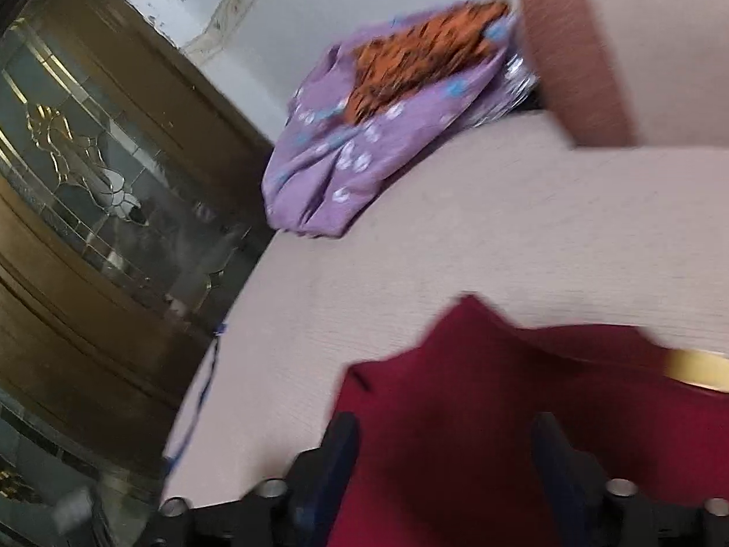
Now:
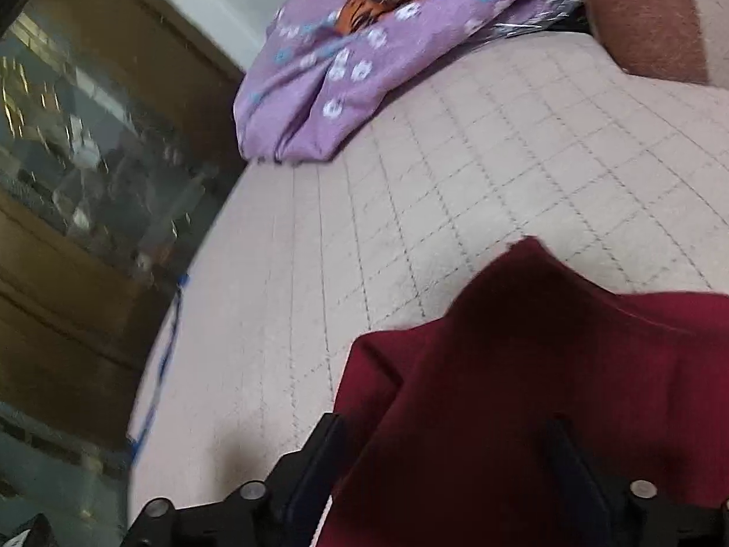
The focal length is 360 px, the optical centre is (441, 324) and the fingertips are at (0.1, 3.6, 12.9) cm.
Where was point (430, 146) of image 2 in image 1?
[415, 224]
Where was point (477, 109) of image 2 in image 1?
[451, 192]
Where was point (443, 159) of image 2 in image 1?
[424, 235]
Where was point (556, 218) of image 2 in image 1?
[504, 276]
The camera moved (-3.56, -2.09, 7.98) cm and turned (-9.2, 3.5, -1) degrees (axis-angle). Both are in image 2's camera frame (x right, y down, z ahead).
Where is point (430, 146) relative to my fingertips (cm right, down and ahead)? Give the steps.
Match in image 1: (415, 224)
Lens distortion: large, but it mostly cancels out here
Without the rotation = (415, 224) rotated by (9.2, -3.5, 1) degrees = (393, 157)
Disparity in x = 393 - 430 = -37 px
Pixels from centre = 393 - 441 = -48 px
Depth = (focal length * move right - pixels from centre * move ahead) / disparity = (360 * (-3.56) - (-48) * 7.98) / (-37) = (-1281.6 - (-383.04)) / (-37) = -898.56 / (-37) = 24.3 cm
Right of the camera ≈ -0.8 cm
Down from the camera ≈ -13.2 cm
Offset = (right, down, depth) - fingertips = (-0.8, -13.2, 24.3) - (0.1, 3.6, 12.9) = (-0.9, -16.8, 11.4) cm
Would closing now pinch that exact spot? no
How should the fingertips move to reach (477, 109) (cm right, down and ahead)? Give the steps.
Match in image 1: (451, 192)
Lens distortion: too large to triangulate
Estimated depth ≈ 24.2 cm
Right of the camera ≈ 2.8 cm
Down from the camera ≈ -16.6 cm
Offset = (right, down, depth) - fingertips = (2.8, -16.6, 24.2) - (0.1, 3.6, 12.9) = (2.7, -20.2, 11.3) cm
Would closing now pinch that exact spot? no
